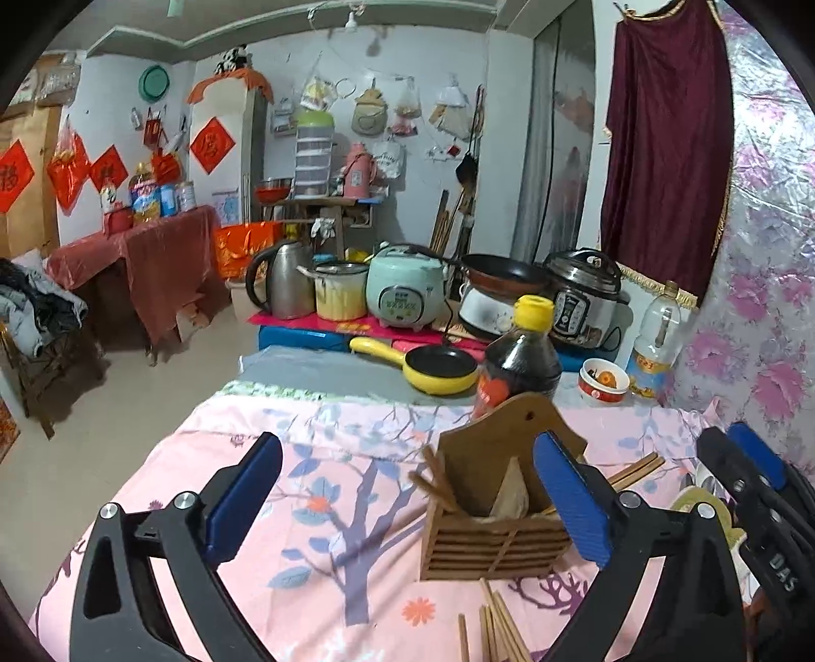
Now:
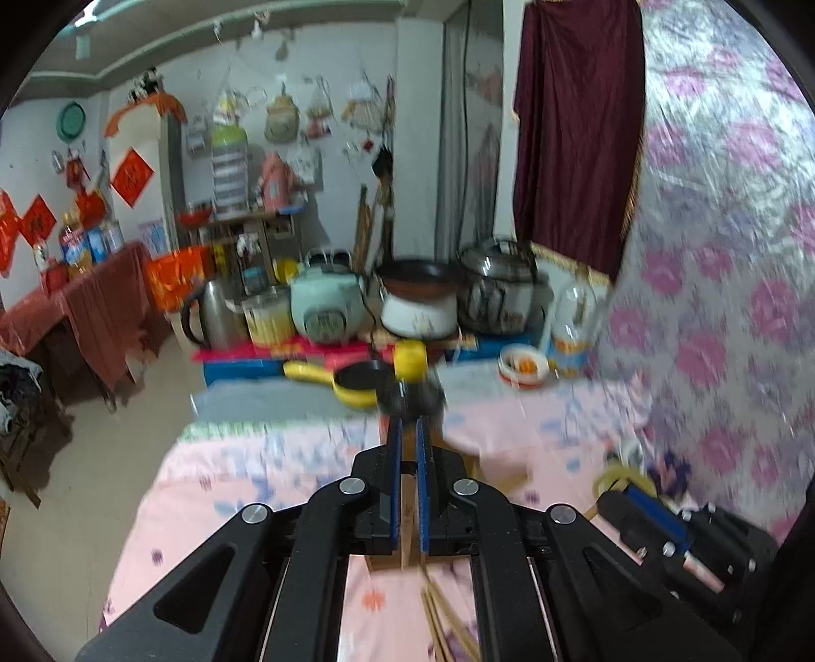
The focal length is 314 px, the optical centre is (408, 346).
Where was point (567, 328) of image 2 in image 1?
[650, 345]
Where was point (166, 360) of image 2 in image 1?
[219, 326]
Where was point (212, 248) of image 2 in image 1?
[285, 226]
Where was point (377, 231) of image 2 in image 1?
[454, 238]
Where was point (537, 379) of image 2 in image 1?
[618, 392]
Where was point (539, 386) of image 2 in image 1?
[618, 400]
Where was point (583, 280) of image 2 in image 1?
[670, 299]
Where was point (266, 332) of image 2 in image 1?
[335, 304]
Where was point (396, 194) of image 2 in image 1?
[477, 203]
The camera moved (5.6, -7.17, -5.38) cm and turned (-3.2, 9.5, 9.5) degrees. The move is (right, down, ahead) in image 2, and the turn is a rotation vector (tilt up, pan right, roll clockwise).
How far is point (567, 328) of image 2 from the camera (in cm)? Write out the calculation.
In image 1: (650, 345)
Lens distortion: too large to triangulate
Depth by eye: about 69.1 cm
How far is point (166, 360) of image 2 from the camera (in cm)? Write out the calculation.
In image 1: (219, 326)
Lens distortion: too large to triangulate
Depth by eye: about 157.5 cm
